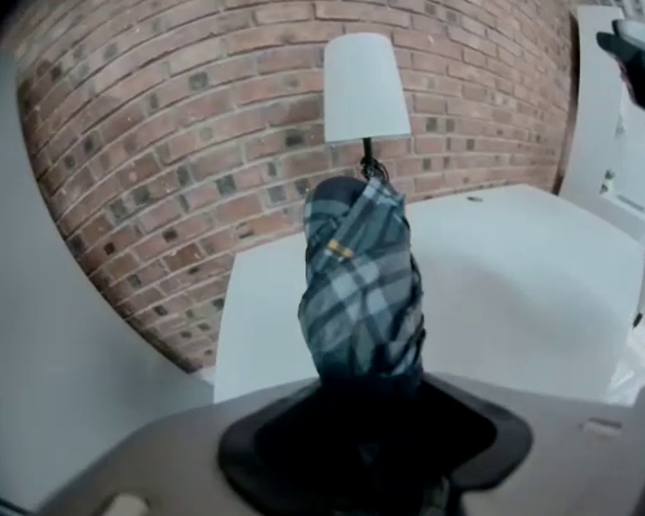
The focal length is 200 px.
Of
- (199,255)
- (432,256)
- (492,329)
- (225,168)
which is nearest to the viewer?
(492,329)

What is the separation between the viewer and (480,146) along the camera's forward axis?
1.656 feet

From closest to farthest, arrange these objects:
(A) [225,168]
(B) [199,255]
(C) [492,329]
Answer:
(C) [492,329] < (A) [225,168] < (B) [199,255]

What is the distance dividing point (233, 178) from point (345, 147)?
10.51 inches

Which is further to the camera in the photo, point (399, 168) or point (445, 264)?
point (399, 168)

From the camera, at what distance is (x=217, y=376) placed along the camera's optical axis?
0.797 feet

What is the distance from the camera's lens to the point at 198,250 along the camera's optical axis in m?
0.48

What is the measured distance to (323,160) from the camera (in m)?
0.46

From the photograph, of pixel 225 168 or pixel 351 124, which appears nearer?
pixel 351 124

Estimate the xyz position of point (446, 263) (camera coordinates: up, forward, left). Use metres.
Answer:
(-0.006, 0.315, -0.227)

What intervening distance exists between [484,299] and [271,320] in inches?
13.42

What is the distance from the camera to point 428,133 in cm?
46.1

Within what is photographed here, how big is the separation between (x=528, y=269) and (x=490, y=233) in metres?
0.14

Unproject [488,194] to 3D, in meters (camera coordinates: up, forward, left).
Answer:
(0.248, 0.534, -0.574)

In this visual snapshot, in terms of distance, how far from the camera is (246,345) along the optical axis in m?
0.28

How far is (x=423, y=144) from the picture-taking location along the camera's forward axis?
47.6cm

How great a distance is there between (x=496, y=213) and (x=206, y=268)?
81.7 cm

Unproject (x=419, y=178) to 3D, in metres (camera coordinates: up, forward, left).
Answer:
(0.247, 0.527, -0.281)

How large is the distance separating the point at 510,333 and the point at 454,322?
0.08 meters

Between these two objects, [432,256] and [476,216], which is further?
[476,216]

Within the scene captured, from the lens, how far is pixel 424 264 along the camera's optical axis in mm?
326

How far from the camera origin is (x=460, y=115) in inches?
17.38

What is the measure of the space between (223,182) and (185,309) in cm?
39.6
